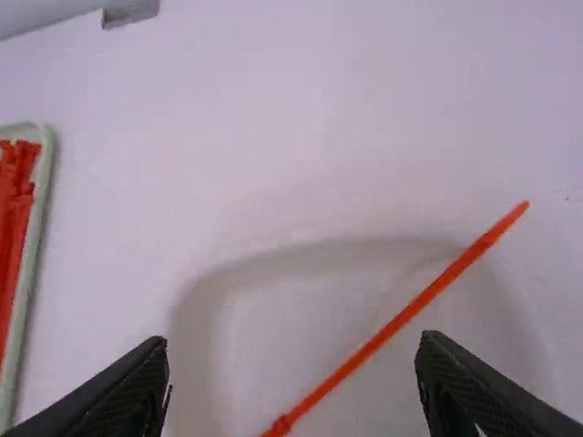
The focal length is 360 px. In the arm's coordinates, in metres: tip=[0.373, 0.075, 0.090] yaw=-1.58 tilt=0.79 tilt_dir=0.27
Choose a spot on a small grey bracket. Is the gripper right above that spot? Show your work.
Small grey bracket: at (127, 14)
Where the gripper would land: (352, 342)
Error right in the image ≈ -0.205 m
Error up in the image ≈ 0.308 m
Image right, in the arm's axes = (cos(yaw), sin(yaw)) = (cos(-1.58), sin(-1.58)) = (-0.009, -1.000)
Image up, in the arm's axes = (-sin(yaw), cos(yaw)) = (1.000, -0.009)
Move = error right · image right + error up · image up = -0.205 · (-0.009, -1.000) + 0.308 · (1.000, -0.009) = (0.310, 0.202) m
Goal = tip + move = (0.373, 0.075) + (0.310, 0.202) = (0.683, 0.277) m
Distance to move = √(0.310² + 0.202²) = 0.370 m
Lined up (within 0.02 m)? 0.370 ≥ 0.02, so no
